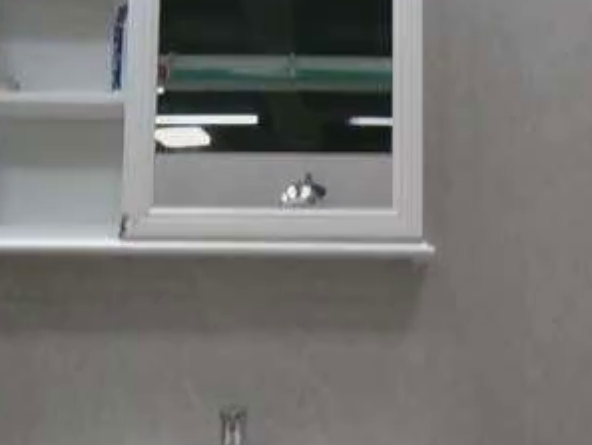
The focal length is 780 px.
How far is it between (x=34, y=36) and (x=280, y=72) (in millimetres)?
449

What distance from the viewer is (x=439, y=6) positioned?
1384 millimetres

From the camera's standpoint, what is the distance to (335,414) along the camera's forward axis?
1.30 m

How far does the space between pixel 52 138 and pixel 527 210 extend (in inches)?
32.75

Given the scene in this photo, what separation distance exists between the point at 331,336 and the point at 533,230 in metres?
0.39

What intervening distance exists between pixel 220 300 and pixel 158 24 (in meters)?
0.46

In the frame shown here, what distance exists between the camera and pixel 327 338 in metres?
1.32

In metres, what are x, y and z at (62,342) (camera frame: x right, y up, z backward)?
(-0.395, -0.207, -1.358)

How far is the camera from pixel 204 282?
1351mm

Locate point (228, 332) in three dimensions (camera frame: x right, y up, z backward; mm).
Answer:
(-114, -189, -1334)

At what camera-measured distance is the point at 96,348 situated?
4.434 feet

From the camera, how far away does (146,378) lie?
4.384 ft

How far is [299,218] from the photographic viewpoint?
1.24 metres

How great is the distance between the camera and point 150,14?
1319 millimetres

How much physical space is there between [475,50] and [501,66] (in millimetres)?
53

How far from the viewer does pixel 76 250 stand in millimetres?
1254

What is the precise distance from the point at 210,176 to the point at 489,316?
20.54 inches

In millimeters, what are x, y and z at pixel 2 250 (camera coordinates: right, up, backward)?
(-452, -47, -1261)
